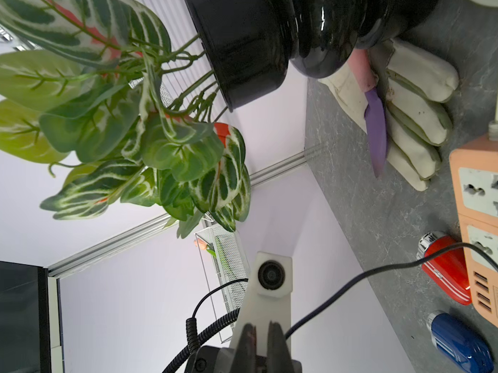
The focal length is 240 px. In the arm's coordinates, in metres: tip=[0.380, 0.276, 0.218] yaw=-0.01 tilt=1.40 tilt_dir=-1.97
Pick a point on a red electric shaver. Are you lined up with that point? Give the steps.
Red electric shaver: at (445, 268)
Where the gripper would land if lowered straight down: right of the image
Offset right in the image ~ 0.100 m (measured parallel to the ground, though from here the point appears left of the landing spot)
Offset up in the image ~ -0.162 m
Image right, in the arm's axes = (cos(yaw), sin(yaw)) = (cos(-0.01), sin(-0.01)) = (1.000, -0.010)
Image up, in the arm's axes = (-sin(yaw), cos(yaw)) = (0.010, 1.000)
Move = offset right * image right + offset up * image up = 0.100 * (1.000, -0.010) + (-0.162) * (0.010, 1.000) = (0.098, -0.163) m
Target = tip + move = (0.380, 0.276) + (0.098, -0.163) = (0.478, 0.113) m
Length of the move = sqrt(0.098**2 + (-0.163)**2) = 0.190 m
Lined up (within 0.02 m)? 0.190 >= 0.02, so no
